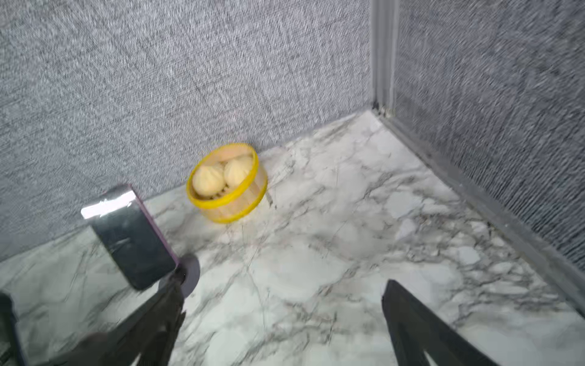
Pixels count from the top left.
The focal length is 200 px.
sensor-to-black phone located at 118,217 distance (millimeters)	299
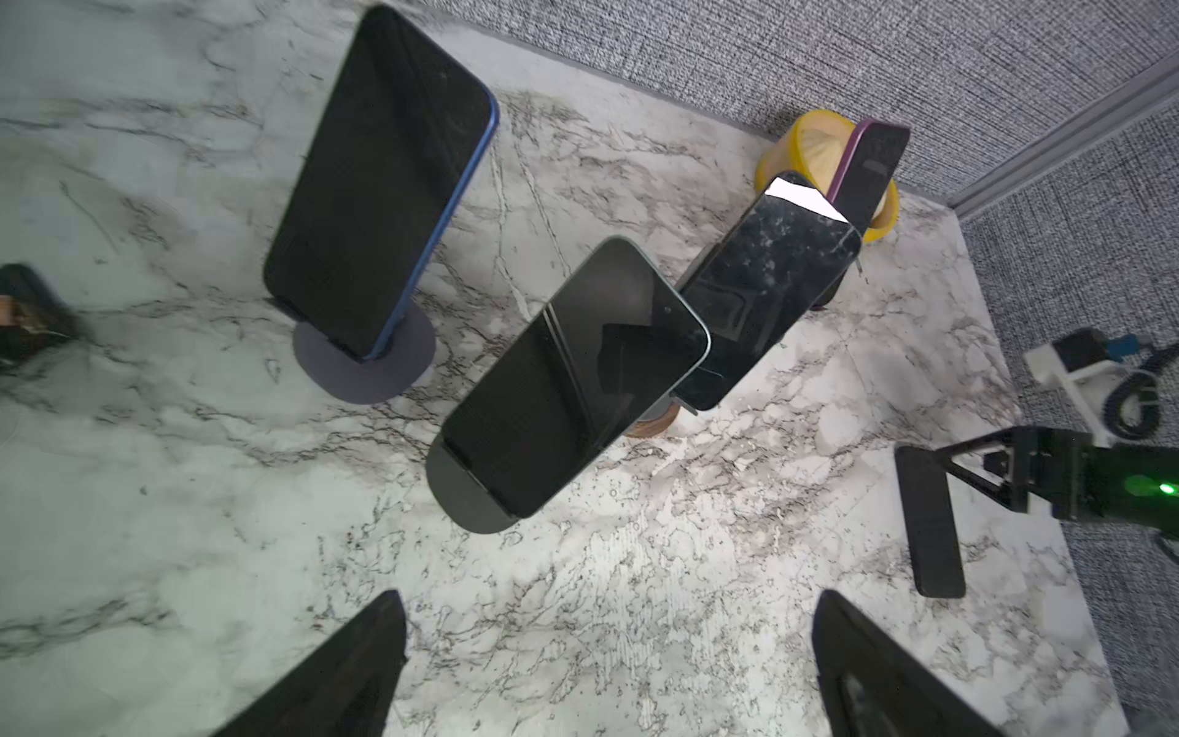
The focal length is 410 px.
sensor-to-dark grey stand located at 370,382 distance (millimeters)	277
